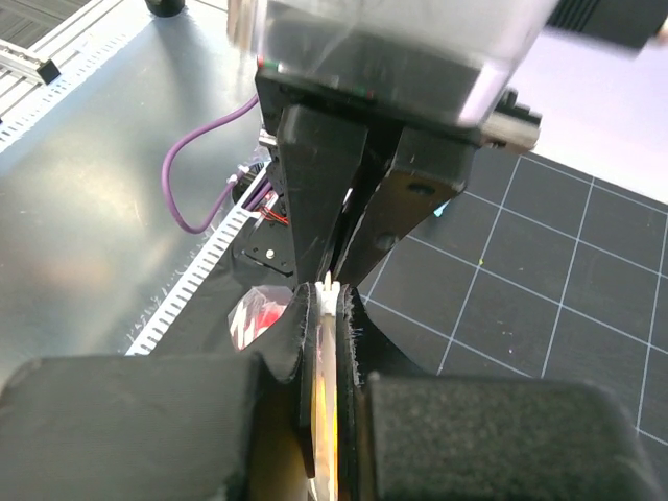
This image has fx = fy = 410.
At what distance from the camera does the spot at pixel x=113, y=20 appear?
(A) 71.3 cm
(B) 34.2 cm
A
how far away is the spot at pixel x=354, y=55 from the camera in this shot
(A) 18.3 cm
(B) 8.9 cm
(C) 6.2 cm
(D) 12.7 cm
C
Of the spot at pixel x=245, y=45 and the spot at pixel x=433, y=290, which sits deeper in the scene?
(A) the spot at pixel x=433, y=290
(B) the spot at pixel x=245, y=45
A
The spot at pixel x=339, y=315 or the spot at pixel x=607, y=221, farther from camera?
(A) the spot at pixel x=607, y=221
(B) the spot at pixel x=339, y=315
A
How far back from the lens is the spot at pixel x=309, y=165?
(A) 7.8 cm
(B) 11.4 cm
B
